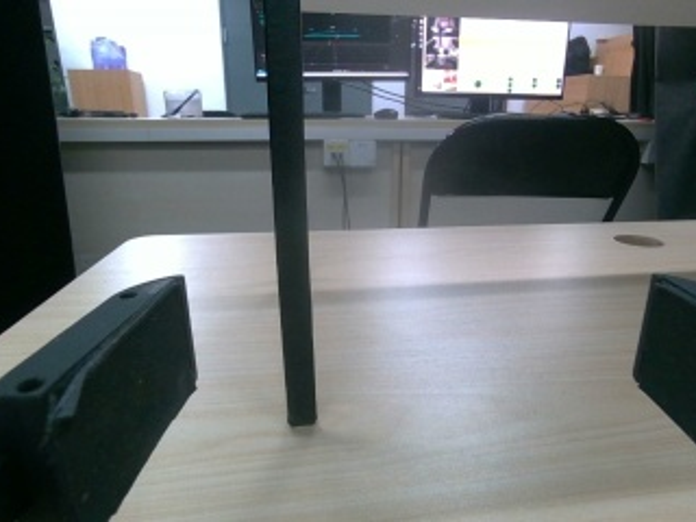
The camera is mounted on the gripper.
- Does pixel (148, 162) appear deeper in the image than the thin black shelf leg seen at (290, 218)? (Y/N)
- Y
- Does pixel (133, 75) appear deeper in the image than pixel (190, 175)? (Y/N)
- Y
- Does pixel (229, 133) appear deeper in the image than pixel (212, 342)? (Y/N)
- Y
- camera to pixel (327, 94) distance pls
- about 6.2 ft
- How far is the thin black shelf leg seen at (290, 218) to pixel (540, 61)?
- about 6.3 ft
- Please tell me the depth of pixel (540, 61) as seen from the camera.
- about 5.8 ft
